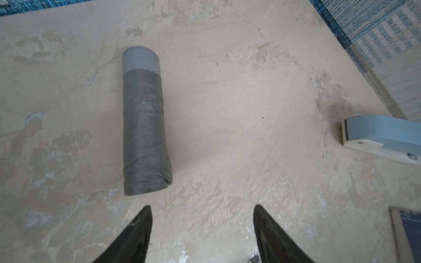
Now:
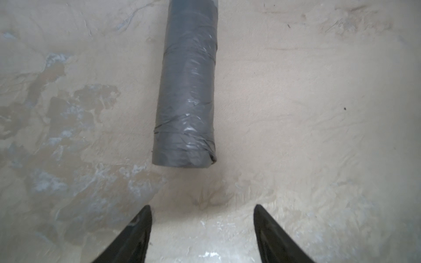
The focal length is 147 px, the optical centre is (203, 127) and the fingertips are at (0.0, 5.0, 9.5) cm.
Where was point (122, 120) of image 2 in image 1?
[96, 156]
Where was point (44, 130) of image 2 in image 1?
[29, 176]
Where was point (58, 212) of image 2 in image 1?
[49, 240]
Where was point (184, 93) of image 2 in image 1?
[140, 142]
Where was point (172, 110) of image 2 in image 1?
[133, 155]
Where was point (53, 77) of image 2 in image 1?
[32, 132]
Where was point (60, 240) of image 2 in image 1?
[53, 262]
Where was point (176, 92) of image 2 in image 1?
[134, 142]
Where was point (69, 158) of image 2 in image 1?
[54, 195]
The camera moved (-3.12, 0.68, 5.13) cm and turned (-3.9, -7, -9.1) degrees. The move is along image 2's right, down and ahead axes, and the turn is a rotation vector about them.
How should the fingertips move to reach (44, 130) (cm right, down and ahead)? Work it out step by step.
Same point in image 1: (29, 176)
Lens distortion: small
Corrected for the turn = (29, 176) rotated by (3.9, 7, 9.1) degrees = (65, 137)
Disparity in x = 65 - 44 = 21 px
Pixels from centre = 65 - 203 = -138 px
Depth = (focal length × move right - pixels from centre × move ahead) / disparity = (147 × (-3.12) - (-138) × 5.13) / 21 = (-458.64 - (-707.94)) / 21 = 249.3 / 21 = 11.9 cm
Right of the camera = (x - centre x) × depth / focal length = (44 - 203) × 11.9 / 147 = -12.9 cm
Down from the camera = (y - centre y) × depth / focal length = (130 - 127) × 11.9 / 147 = 0.2 cm
Offset = (right, down, depth) - fingertips = (-12.9, 0.2, 11.9) - (0.0, 5.0, 9.5) = (-12.9, -4.8, 2.4) cm
Between the fingers? no
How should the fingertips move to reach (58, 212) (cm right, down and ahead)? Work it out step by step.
Same point in image 1: (49, 240)
Lens distortion: small, but non-square pixels can throw off triangulation
Depth ≈ 11.2 cm
Right of the camera ≈ -11.0 cm
Down from the camera ≈ 6.1 cm
Offset = (right, down, depth) - fingertips = (-11.0, 6.1, 11.2) - (0.0, 5.0, 9.5) = (-11.0, 1.1, 1.7) cm
Between the fingers? no
